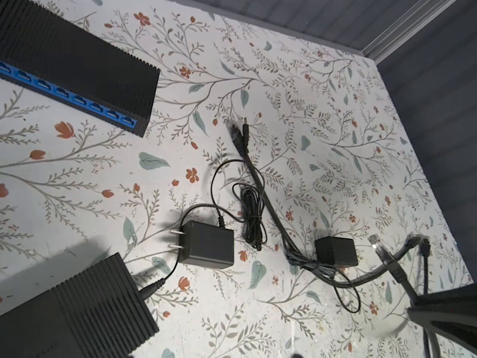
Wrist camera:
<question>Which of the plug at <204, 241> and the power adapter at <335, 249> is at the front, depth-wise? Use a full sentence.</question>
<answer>Out of the plug at <204, 241> and the power adapter at <335, 249>, closest to the camera is the plug.</answer>
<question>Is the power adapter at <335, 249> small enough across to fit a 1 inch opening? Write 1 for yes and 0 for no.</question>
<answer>0</answer>
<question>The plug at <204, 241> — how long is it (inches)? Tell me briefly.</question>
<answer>The length of the plug at <204, 241> is about 2.1 inches.</answer>
